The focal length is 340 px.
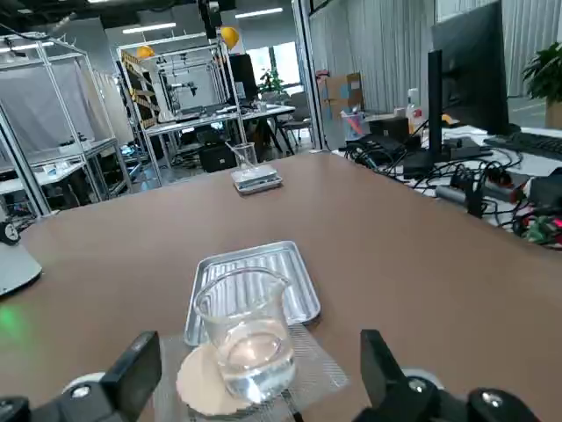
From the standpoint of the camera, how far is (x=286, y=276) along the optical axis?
0.585 metres

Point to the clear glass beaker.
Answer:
(248, 335)

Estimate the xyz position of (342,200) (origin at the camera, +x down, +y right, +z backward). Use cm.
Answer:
(-3.3, 16.1, -90.5)

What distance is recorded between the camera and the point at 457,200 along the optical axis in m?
0.758

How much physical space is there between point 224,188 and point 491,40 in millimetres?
891

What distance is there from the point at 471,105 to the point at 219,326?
3.475 ft

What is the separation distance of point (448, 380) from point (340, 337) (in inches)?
5.22

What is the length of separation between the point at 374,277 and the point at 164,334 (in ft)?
1.114

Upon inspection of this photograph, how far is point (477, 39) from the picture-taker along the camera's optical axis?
2.947ft

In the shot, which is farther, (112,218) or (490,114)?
(112,218)

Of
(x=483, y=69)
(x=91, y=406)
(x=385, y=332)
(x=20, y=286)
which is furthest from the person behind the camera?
(x=483, y=69)

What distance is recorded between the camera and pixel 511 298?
17.80 inches

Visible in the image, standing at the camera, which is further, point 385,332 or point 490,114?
point 490,114

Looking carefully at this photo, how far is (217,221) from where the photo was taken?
923 millimetres

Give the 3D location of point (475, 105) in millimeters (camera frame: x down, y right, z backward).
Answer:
(-313, 569, -993)

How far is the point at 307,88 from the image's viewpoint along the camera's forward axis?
1426 millimetres

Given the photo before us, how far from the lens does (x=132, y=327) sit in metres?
0.542

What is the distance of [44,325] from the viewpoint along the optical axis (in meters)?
0.594
